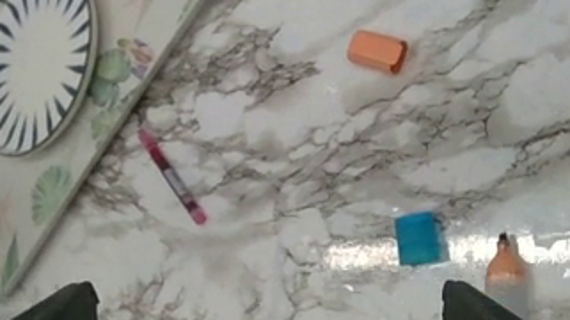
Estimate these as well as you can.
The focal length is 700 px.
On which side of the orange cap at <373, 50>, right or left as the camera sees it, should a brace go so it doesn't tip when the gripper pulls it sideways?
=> left
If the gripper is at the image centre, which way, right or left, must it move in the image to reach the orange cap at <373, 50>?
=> right
